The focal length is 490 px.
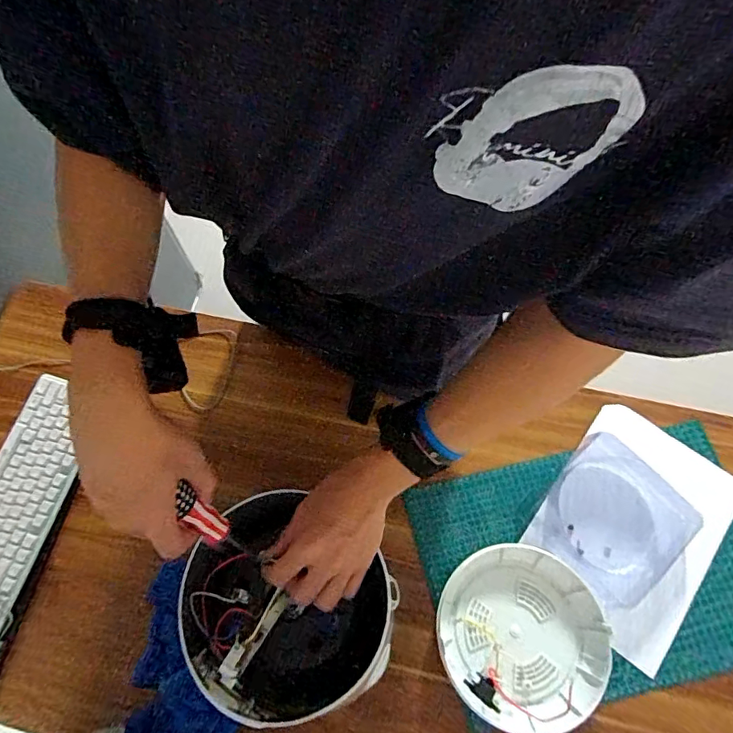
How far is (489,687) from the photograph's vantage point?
0.62 m

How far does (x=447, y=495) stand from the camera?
2.365 feet

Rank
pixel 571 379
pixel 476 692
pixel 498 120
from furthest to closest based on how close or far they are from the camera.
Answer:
pixel 476 692 → pixel 571 379 → pixel 498 120

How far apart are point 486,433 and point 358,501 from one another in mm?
138

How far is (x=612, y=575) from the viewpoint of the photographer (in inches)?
26.94

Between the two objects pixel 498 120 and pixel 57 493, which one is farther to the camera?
pixel 57 493

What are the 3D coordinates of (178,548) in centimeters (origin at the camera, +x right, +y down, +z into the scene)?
(-15.6, 15.0, 38.8)

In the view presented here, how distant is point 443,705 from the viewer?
0.67 metres

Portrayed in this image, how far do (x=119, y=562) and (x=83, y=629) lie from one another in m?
0.09

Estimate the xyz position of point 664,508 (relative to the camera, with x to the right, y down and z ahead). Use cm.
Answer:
(40.9, 19.7, 71.8)

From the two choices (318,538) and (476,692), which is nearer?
(318,538)

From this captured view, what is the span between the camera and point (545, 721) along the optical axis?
23.57 inches

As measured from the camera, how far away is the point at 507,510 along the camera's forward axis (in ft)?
2.35

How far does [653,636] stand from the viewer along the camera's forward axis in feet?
2.17

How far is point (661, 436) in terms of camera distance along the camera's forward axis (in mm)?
771

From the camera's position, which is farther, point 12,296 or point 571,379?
point 12,296

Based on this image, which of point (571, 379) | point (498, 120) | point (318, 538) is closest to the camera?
point (498, 120)

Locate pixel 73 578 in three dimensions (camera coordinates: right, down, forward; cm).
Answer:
(-40.1, 29.0, 63.4)

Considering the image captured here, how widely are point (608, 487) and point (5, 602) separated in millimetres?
858

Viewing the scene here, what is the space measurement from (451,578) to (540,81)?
23.84 inches

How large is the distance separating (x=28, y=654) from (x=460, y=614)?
57.3 cm

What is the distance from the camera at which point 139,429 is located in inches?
13.34

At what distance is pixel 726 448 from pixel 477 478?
38.9 centimetres
